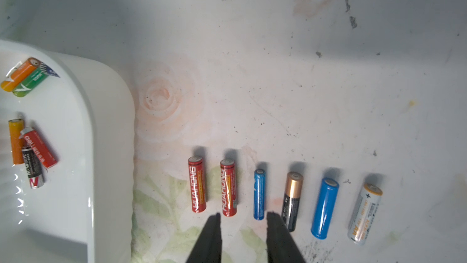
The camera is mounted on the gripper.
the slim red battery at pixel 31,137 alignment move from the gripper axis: Left by 8.1 inches, down by 1.4 inches.
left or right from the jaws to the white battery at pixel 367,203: Right.
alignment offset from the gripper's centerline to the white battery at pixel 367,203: Right by 4.2 inches, down by 2.4 inches.
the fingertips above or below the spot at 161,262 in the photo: Above.
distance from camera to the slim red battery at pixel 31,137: 8.2 inches.
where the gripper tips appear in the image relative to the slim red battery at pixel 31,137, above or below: Below.
